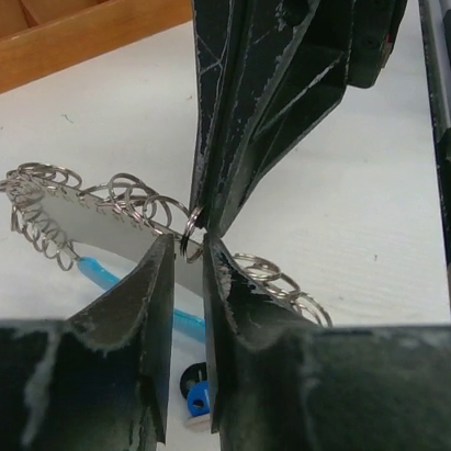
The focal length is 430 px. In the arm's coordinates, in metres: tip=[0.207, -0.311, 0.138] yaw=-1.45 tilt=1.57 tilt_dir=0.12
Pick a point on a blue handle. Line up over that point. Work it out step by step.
Blue handle: at (185, 324)
Spot straight below the gripper: (210, 359)
Gap right in the picture ~ -0.013 m
Gap up in the picture ~ 0.018 m
Picture right, in the arm's axes = (cos(yaw), sin(yaw)) = (cos(-1.45), sin(-1.45)) = (0.121, -0.993)
Picture up, in the arm's axes = (-sin(yaw), cos(yaw)) = (0.993, 0.121)
Move = gap right * picture right + gap up * picture up = -0.013 * (0.121, -0.993) + 0.018 * (0.993, 0.121) = (0.016, 0.015) m
New position = tip + move = (0.207, -0.311) + (0.016, 0.015) = (0.223, -0.296) m
Distance to move = sqrt(0.016**2 + 0.015**2) = 0.022 m
Lined up already (within 0.02 m)? 0.022 >= 0.02, so no
